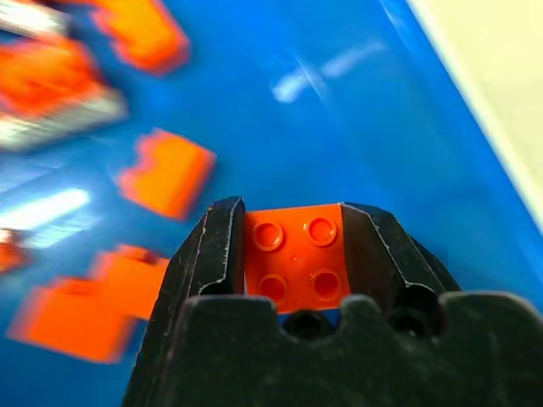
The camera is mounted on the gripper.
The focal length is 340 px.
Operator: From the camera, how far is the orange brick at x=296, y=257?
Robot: 10.2 centimetres
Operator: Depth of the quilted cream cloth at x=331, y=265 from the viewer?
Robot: I don't see the quilted cream cloth anywhere in the frame.
